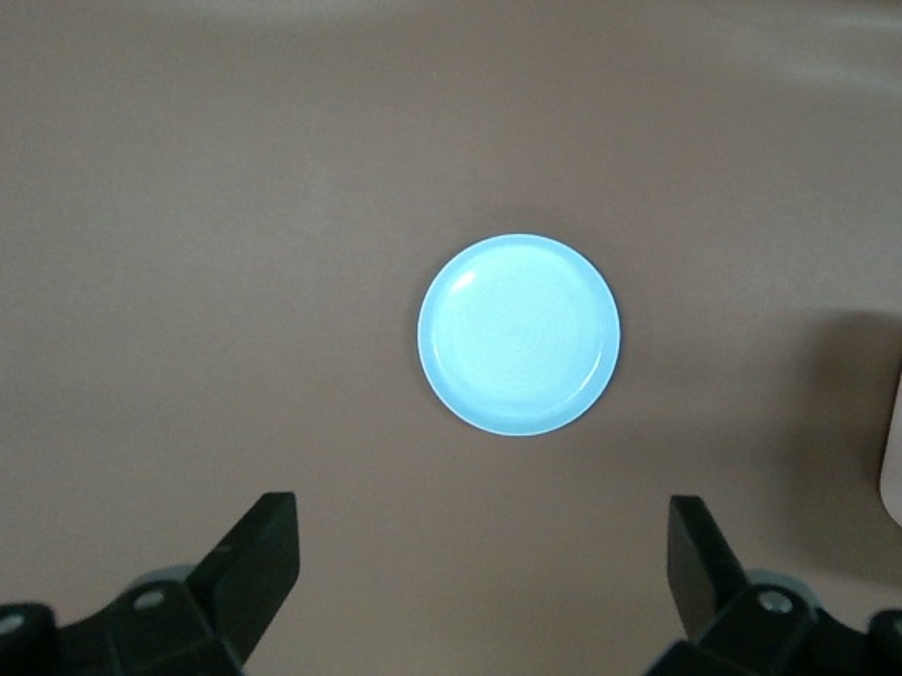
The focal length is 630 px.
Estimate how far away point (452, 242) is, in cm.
60.0
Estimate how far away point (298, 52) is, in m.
0.599
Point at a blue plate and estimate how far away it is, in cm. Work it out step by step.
Pixel: (520, 337)
Opposite edges: (446, 263), (590, 406)
Size in the image = √((590 - 446)² + (406 - 263)²) = 203 px
True size ≈ 18.9 cm
Depth = focal length × true size / size in the image = 630 × 18.9 / 203 = 58.7 cm
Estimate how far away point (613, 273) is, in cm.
60.3
